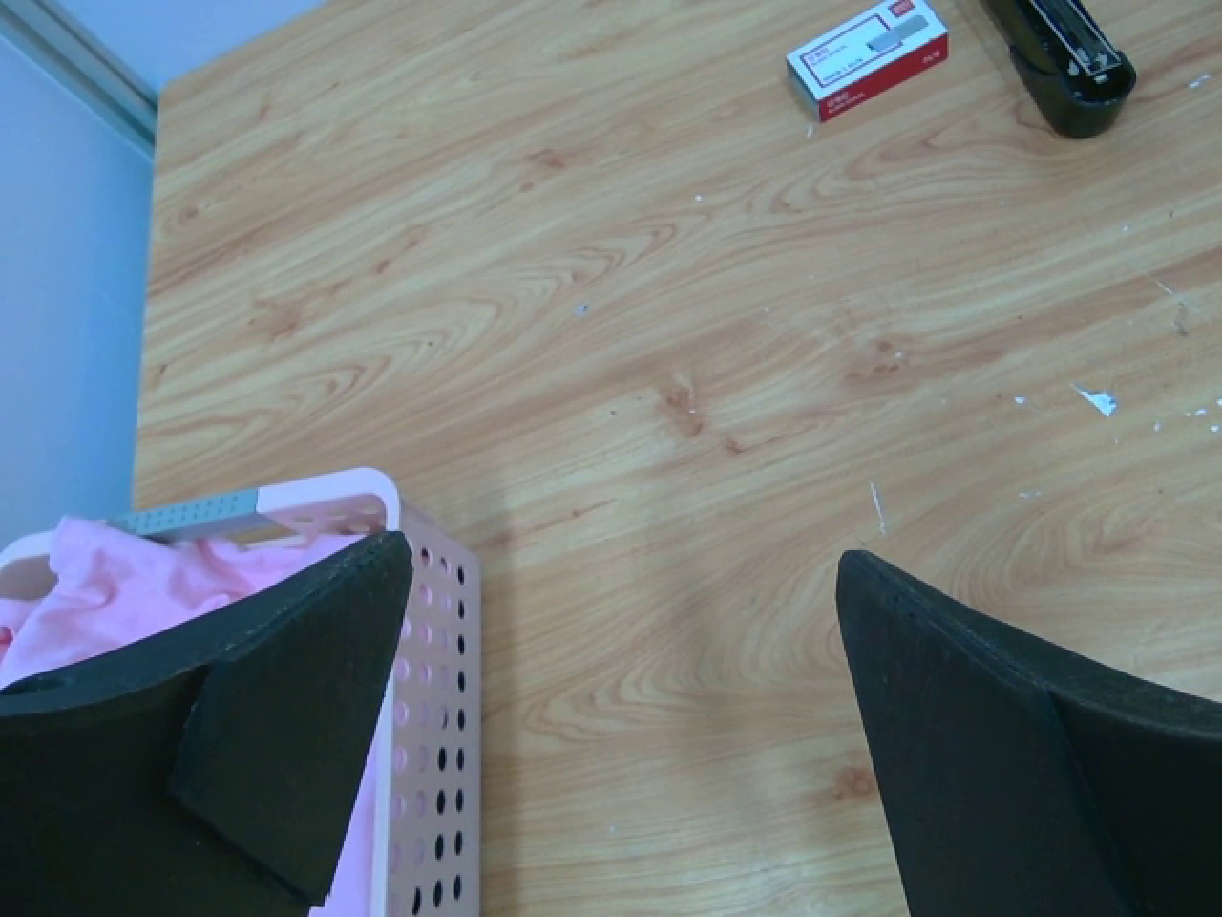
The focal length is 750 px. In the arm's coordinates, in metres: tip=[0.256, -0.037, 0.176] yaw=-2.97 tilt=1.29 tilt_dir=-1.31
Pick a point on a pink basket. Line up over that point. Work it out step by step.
Pink basket: at (426, 744)
Where the gripper would land: (754, 671)
Error right in the picture ~ -0.111 m
Error up in the picture ~ -0.031 m
Picture right, in the arm's axes = (cos(yaw), sin(yaw)) = (cos(-2.97), sin(-2.97)) = (-0.985, -0.171)
Picture up, in the arm's axes = (-sin(yaw), cos(yaw)) = (0.171, -0.985)
Move = error right * picture right + error up * picture up = -0.111 * (-0.985, -0.171) + (-0.031) * (0.171, -0.985) = (0.104, 0.050) m
Target = tip + move = (0.256, -0.037) + (0.104, 0.050) = (0.360, 0.013) m
Distance to move = sqrt(0.104**2 + 0.050**2) = 0.115 m
Already lined up (within 0.02 m)? 0.115 >= 0.02, so no
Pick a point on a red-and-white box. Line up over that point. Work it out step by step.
Red-and-white box: at (898, 39)
Where the gripper would land: (754, 671)
Error right in the picture ~ 0.089 m
Error up in the picture ~ 0.293 m
Picture right, in the arm's axes = (cos(yaw), sin(yaw)) = (cos(-2.97), sin(-2.97)) = (-0.985, -0.171)
Picture up, in the arm's axes = (-sin(yaw), cos(yaw)) = (0.171, -0.985)
Move = error right * picture right + error up * picture up = 0.089 * (-0.985, -0.171) + 0.293 * (0.171, -0.985) = (-0.038, -0.304) m
Target = tip + move = (0.256, -0.037) + (-0.038, -0.304) = (0.218, -0.341) m
Distance to move = sqrt((-0.038)**2 + (-0.304)**2) = 0.306 m
Already lined up (within 0.02 m)? 0.306 >= 0.02, so no
